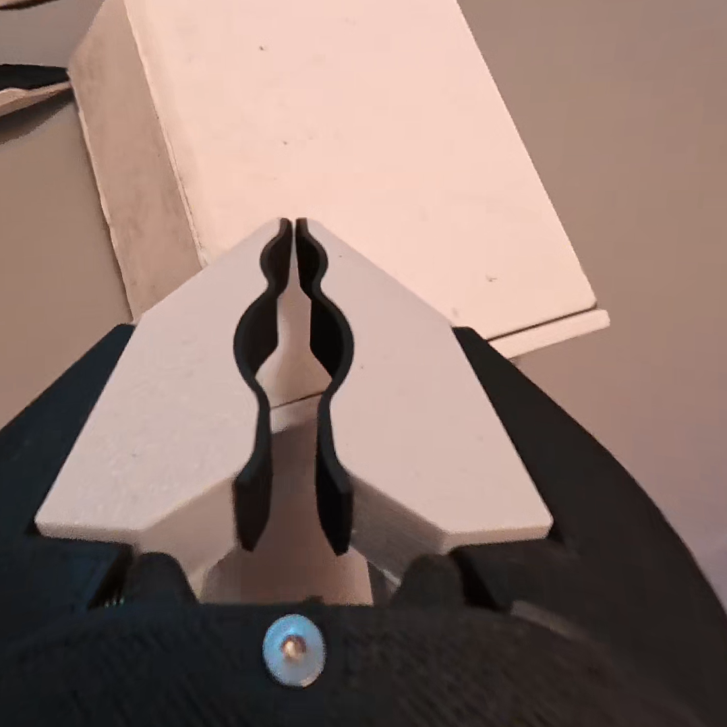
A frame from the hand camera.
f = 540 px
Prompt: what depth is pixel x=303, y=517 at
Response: 19.6 cm

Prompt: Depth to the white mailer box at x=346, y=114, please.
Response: 15.3 cm

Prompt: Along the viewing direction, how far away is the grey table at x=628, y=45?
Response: 24.0 cm

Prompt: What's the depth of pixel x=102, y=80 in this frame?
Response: 16.4 cm

